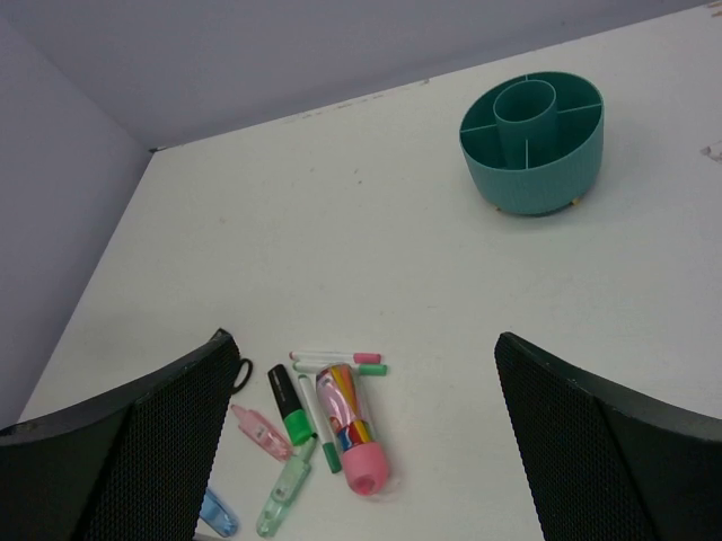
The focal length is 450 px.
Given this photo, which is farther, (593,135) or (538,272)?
(538,272)

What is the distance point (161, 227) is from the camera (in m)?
0.842

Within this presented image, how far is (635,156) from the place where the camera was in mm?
508

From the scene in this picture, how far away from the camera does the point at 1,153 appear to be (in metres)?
0.783

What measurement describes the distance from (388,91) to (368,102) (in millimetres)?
39

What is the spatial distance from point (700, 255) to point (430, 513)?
358 millimetres

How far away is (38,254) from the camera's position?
825 millimetres

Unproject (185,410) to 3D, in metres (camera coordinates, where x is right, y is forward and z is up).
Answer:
(-0.044, 0.106, -0.032)

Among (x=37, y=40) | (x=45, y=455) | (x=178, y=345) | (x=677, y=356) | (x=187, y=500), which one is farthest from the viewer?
(x=37, y=40)

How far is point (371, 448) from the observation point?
0.430m

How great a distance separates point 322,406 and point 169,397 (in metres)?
0.393

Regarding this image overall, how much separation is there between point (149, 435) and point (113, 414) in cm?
1.4

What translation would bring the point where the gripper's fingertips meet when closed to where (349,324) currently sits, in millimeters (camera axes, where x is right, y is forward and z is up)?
(-24, 405, -40)

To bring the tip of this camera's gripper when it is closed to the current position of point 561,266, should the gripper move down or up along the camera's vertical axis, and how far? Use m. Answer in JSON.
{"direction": "up", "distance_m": 0.030}

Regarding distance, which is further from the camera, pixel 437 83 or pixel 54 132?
pixel 54 132

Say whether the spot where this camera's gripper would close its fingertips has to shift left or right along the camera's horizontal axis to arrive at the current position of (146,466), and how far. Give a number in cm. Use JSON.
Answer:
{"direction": "left", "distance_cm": 4.3}

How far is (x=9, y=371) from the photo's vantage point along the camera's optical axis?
0.769 metres

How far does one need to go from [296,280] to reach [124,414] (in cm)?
55.3

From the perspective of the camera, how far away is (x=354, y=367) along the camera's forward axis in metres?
0.512

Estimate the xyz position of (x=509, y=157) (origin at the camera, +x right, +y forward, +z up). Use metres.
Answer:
(0.157, 0.499, 0.136)

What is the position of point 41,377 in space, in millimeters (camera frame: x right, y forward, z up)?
(-606, 808, -184)

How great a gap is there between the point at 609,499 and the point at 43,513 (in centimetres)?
9.1

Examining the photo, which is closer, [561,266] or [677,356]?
[677,356]

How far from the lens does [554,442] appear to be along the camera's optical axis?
100 mm

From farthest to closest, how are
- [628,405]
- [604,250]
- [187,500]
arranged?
[604,250]
[187,500]
[628,405]

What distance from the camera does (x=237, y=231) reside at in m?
0.740

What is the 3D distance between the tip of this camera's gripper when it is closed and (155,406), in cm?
7.3
